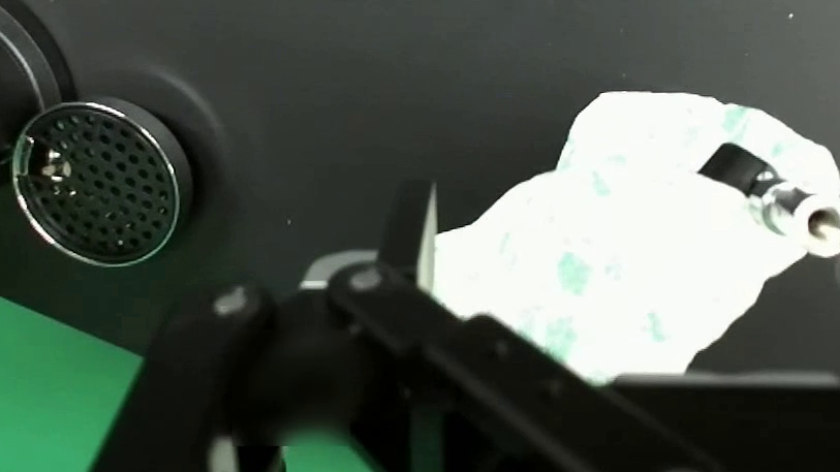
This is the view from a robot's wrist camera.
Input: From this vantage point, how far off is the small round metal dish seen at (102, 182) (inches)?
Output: Around 15.5in.
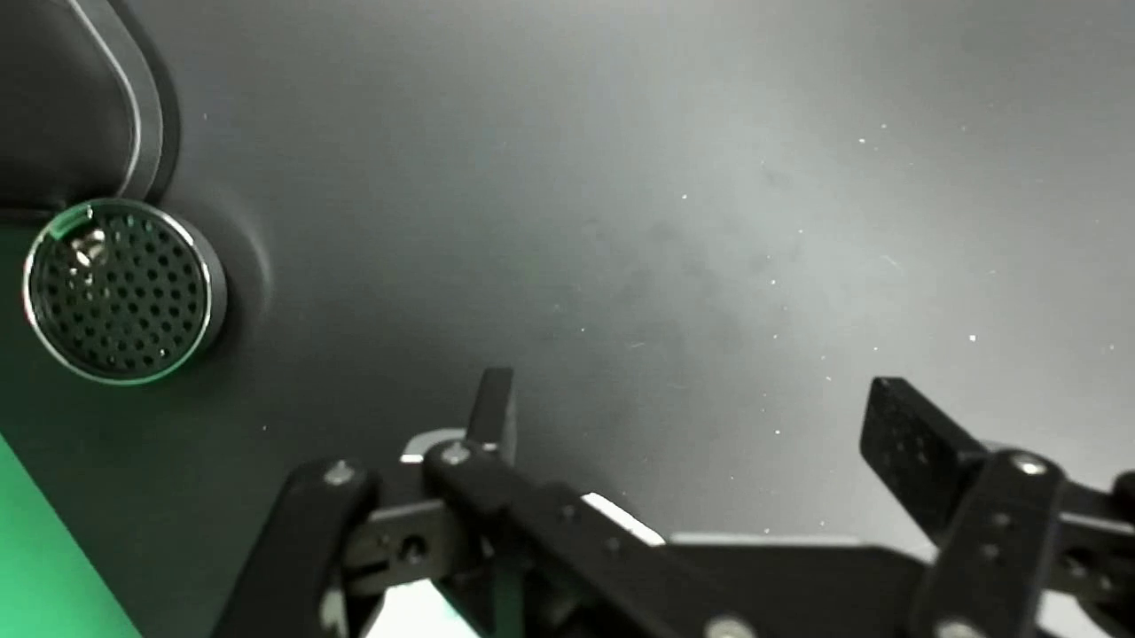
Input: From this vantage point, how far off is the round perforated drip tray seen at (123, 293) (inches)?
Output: Around 12.5in.
